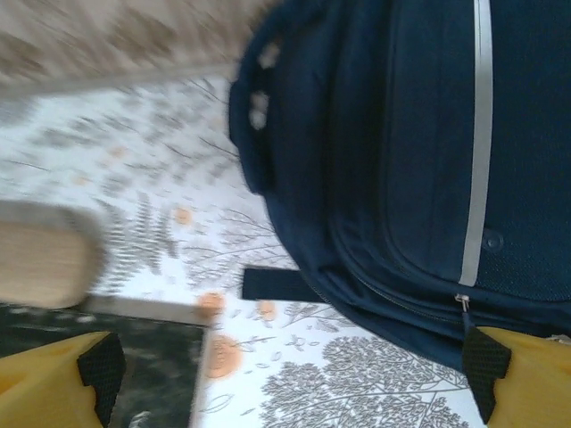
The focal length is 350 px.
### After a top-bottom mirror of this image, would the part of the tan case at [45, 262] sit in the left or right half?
Left.

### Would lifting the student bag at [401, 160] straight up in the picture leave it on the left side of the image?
No.

